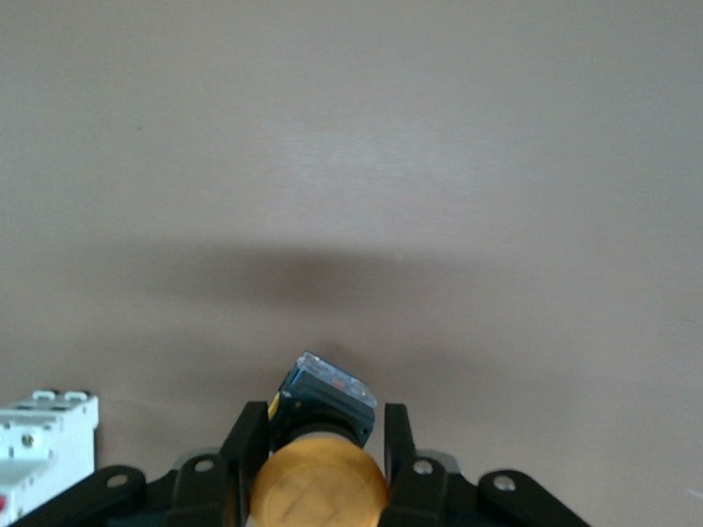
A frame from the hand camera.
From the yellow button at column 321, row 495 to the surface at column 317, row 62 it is 20.5cm.
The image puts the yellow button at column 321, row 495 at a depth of 12.8cm.
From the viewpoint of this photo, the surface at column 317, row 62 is 24.1cm away.
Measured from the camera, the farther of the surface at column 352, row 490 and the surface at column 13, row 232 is the surface at column 13, row 232.
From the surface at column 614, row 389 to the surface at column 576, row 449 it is 4.1cm.
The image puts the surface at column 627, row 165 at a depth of 24.9cm.
